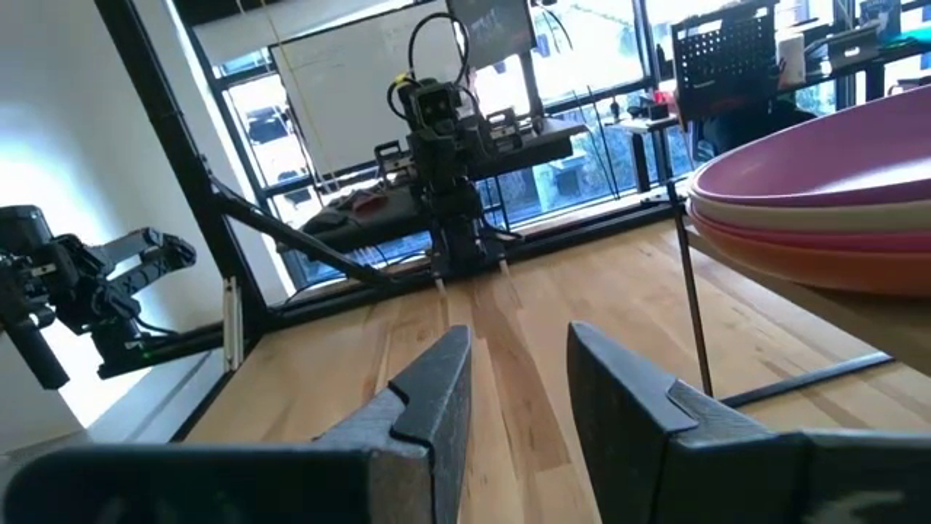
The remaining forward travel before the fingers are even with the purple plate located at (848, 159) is 202 millimetres.
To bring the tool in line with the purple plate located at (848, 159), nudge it right.
